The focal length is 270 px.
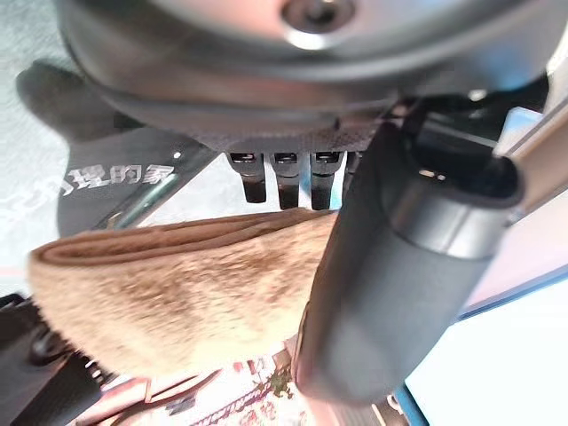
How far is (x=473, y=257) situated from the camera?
0.208 ft

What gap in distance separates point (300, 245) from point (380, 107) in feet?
0.241

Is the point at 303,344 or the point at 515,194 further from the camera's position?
the point at 303,344

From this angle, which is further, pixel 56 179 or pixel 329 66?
pixel 56 179

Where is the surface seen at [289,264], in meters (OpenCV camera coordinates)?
(-0.003, 0.019, 0.125)

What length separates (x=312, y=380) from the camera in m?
0.097

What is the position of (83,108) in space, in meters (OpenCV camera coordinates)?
(-0.184, -0.100, 0.234)

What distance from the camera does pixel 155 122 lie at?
7.1cm

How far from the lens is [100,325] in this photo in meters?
0.124

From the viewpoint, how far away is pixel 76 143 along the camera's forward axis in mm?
254

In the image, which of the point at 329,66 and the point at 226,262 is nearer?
the point at 329,66

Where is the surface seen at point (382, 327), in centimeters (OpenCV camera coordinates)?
(2.4, 2.9, 7.5)

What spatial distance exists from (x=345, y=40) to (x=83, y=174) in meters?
0.329

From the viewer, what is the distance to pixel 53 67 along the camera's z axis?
200 mm

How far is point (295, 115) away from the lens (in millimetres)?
64

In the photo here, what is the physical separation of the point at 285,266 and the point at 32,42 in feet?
0.784

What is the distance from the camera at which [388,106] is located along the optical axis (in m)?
0.061

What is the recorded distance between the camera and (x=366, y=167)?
0.227 ft

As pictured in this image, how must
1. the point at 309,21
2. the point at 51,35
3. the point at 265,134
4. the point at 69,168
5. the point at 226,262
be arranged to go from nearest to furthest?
the point at 309,21, the point at 265,134, the point at 226,262, the point at 51,35, the point at 69,168

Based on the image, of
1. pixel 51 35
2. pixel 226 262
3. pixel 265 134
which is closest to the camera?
pixel 265 134

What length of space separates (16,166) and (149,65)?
0.297m

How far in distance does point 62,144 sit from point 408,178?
0.313 metres

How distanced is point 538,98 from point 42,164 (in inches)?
13.88
